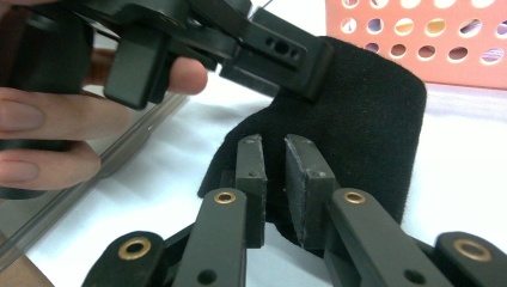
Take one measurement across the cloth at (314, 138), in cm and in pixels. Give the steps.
Real size ≈ 6.3 cm
Opposite edges: (260, 111), (409, 185)
Apparent size = √((409 − 260)² + (185 − 111)²) = 166 px
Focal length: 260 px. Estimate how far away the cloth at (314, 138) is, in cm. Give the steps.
Distance from the camera = focal length × real size / apparent size = 260 × 6.3 / 166 = 9.9 cm
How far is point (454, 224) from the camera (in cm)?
10.9
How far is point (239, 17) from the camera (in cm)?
8.4
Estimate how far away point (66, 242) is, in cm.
14.3
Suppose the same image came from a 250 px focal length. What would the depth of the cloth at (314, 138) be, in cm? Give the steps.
Distance from the camera = focal length × real size / apparent size = 250 × 6.3 / 166 = 9.5 cm
